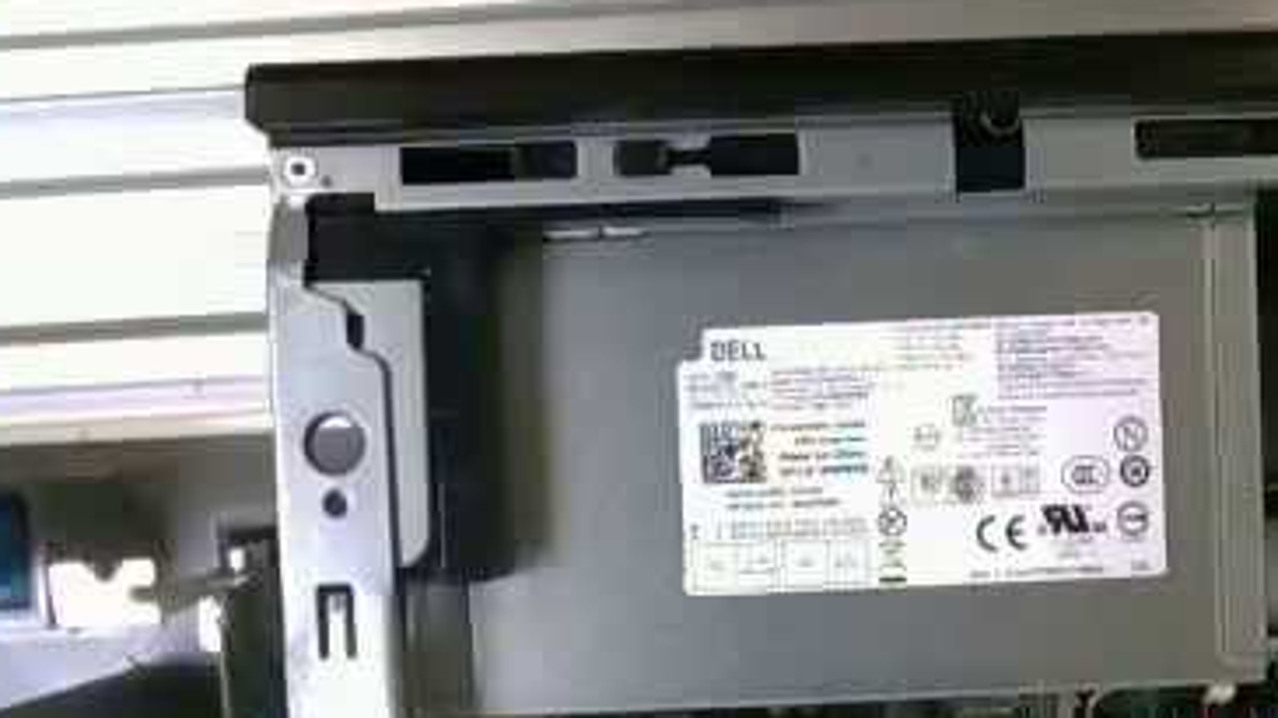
**Question:** Estimate the white label at <929, 450>'s real width, not how big it looks in the image.
**Answer:** 43 millimetres

**Question:** How far is the white label at <929, 450> from where the picture was taken?
**Answer:** 223 millimetres

**Question:** Length of the white label at <929, 450> (longest side)?
**Answer:** 78 millimetres

